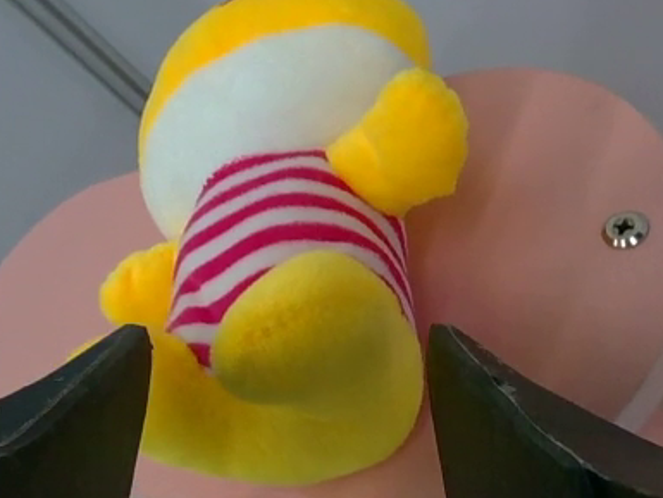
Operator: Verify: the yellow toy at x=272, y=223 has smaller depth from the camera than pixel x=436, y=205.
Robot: yes
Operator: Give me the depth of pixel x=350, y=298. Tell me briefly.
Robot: Around 5.9 inches.
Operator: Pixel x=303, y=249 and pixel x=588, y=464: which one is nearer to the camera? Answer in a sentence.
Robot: It's pixel x=588, y=464.
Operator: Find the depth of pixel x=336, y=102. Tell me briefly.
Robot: 7.0 inches from the camera.
